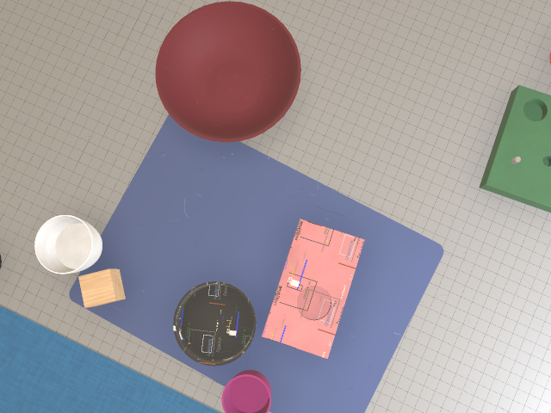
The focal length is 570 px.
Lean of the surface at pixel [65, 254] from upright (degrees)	90
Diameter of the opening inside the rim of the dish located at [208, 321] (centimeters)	8.4
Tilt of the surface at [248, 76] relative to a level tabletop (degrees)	0
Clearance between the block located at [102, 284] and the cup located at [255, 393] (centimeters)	14.6
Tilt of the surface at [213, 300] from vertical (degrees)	90
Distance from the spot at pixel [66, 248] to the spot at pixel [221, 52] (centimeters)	28.4
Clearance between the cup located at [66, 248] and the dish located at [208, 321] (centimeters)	10.4
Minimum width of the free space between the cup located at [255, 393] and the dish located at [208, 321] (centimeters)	1.4
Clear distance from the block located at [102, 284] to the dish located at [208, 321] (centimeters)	6.2
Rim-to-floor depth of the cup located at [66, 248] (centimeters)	4.0
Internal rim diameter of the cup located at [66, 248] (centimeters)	6.0
